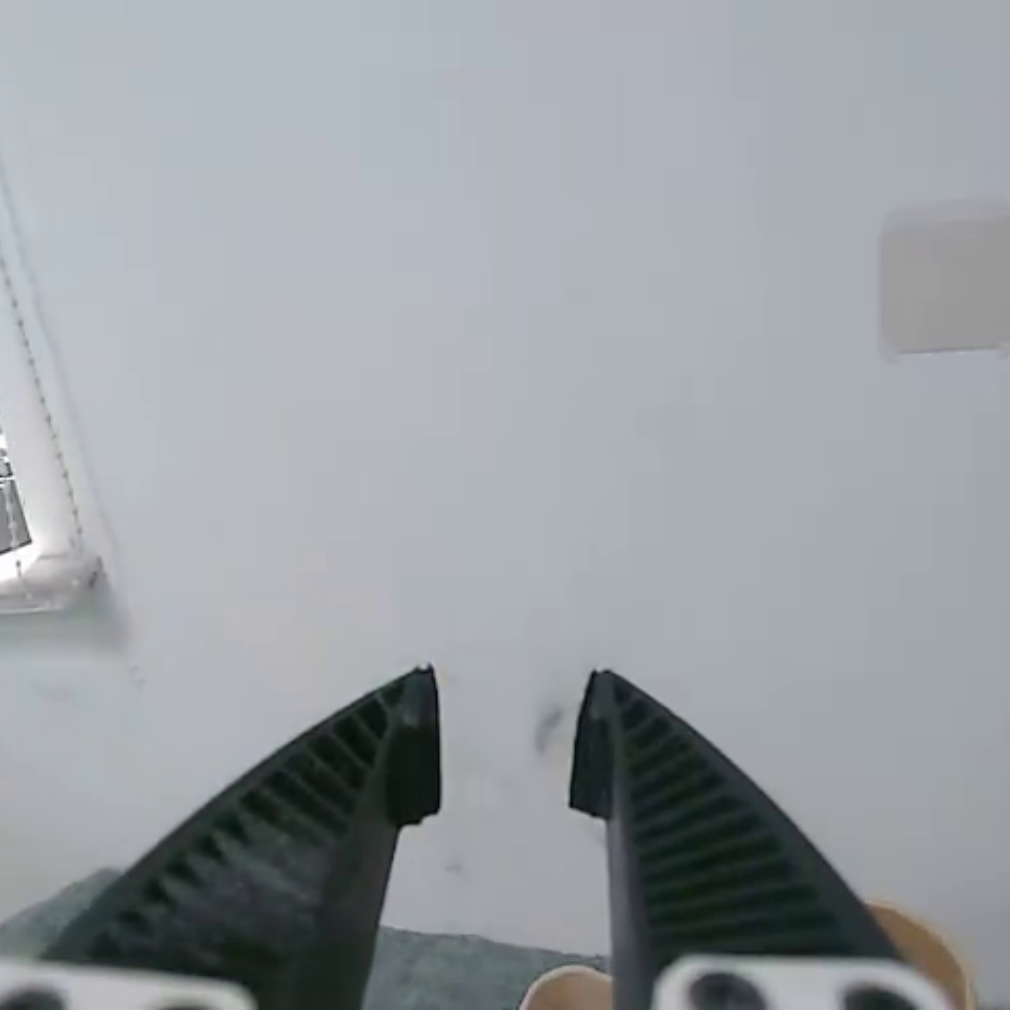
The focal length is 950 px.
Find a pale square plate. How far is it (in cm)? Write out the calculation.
Location: (956, 280)
Endpoints: (954, 200), (954, 350)
Apparent span = 350 - 200 = 150 px
True span: about 6.3 cm
Distance from the camera = focal length * true span / apparent span = 950 * 6.3 / 150 = 39.9 cm
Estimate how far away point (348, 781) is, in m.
0.104
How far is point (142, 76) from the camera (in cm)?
52.9
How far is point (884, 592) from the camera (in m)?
0.459
